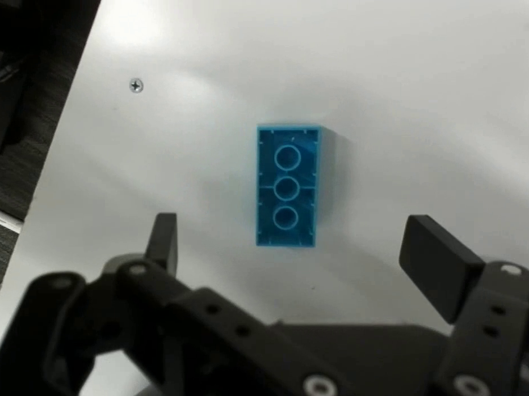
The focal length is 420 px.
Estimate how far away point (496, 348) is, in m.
0.078
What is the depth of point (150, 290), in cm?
10.4
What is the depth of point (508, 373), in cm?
7.1
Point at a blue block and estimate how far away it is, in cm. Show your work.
Pixel: (287, 179)
Endpoints: (287, 246), (289, 126)
Apparent span = √((289 − 287)² + (246 − 126)²) = 120 px
Real span ≈ 6.4 cm
Depth = focal length × real span ÷ apparent span = 420 × 6.4 ÷ 120 = 22.4 cm
